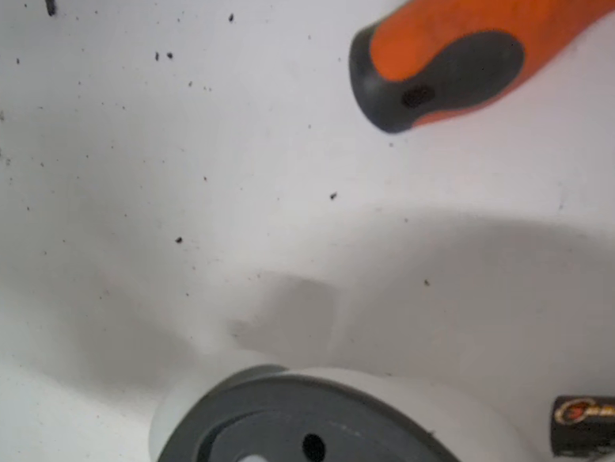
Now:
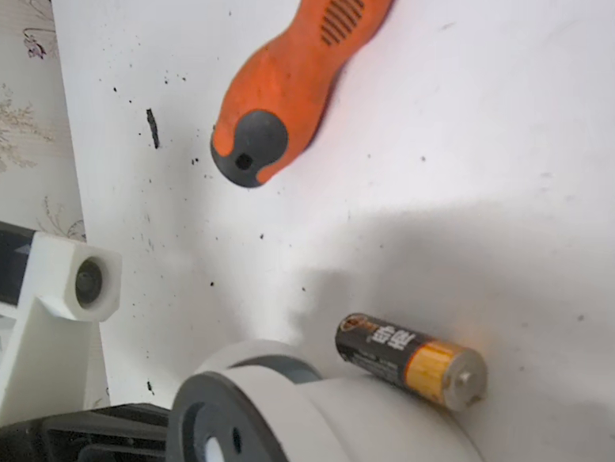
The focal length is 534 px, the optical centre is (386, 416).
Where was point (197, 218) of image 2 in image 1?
[153, 140]
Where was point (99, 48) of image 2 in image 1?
out of view
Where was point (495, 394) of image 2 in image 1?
out of view
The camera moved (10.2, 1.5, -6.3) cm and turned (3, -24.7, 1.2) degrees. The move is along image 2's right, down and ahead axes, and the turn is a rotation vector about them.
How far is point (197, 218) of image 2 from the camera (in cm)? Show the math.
Match in image 1: (153, 140)
Lens distortion: small, but non-square pixels can throw off triangulation
Depth ≈ 27.6 cm
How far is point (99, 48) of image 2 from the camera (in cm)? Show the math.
Match in image 1: out of view, so can't triangulate
Depth ≈ 40.0 cm
